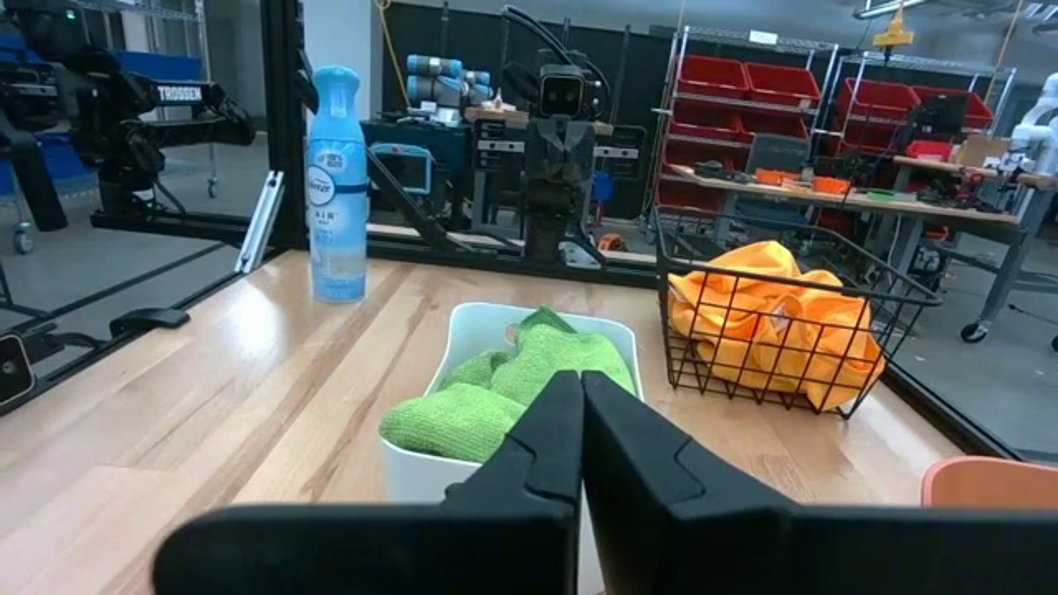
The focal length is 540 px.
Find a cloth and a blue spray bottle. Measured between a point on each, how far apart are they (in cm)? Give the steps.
Cloth: at (781, 336), depth ~ 44.3 cm
Blue spray bottle: at (336, 176), depth ~ 53.8 cm
Difference in the image plane ~ 43.3 cm
Depth difference = 53.8 - 44.3 = 9.5 cm
Distance = sqrt(difference in the image plane**2 + depth difference**2) = sqrt(43.3**2 + 9.5**2) = 44.3 cm
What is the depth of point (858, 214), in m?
3.648
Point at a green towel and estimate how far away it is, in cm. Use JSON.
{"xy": [450, 423], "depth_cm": 25.0}
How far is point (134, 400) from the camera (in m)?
0.387
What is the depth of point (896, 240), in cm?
333.6
